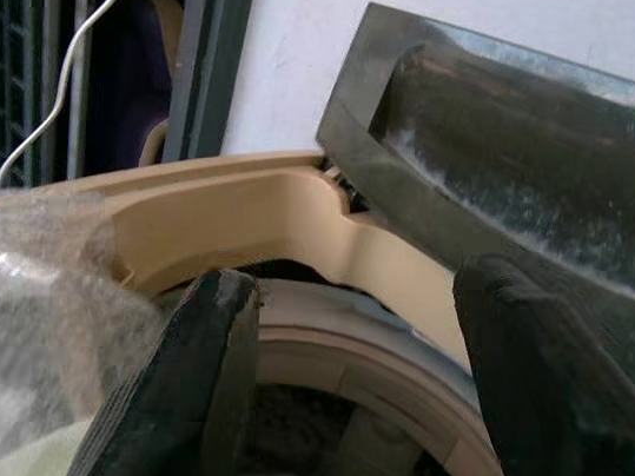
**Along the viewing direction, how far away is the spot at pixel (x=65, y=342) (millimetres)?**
183 millimetres

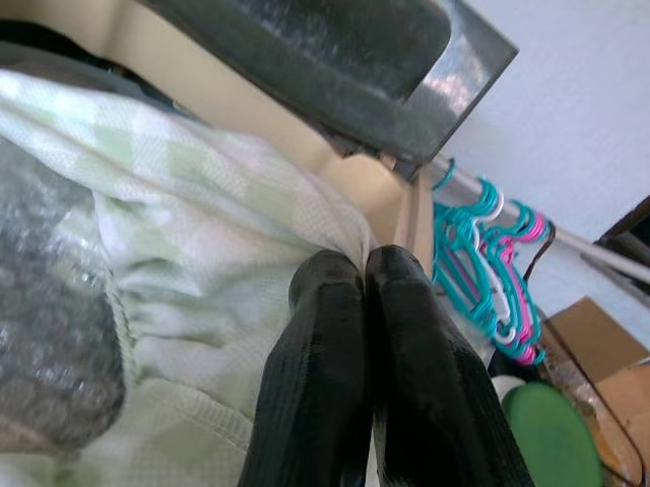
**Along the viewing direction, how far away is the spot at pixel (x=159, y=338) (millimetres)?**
120 millimetres

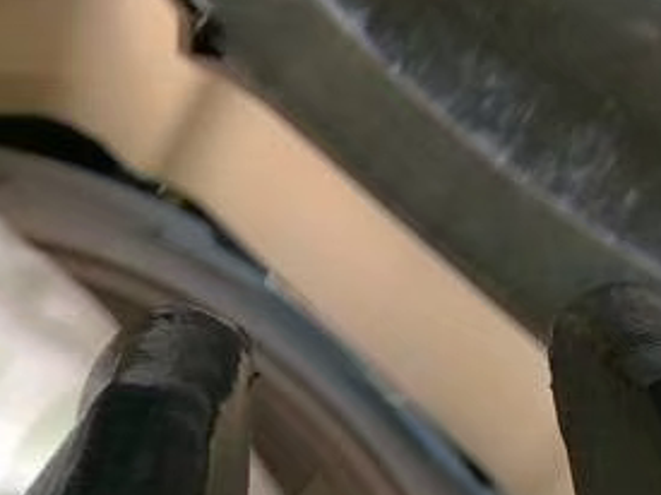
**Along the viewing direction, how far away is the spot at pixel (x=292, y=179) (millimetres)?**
494 millimetres

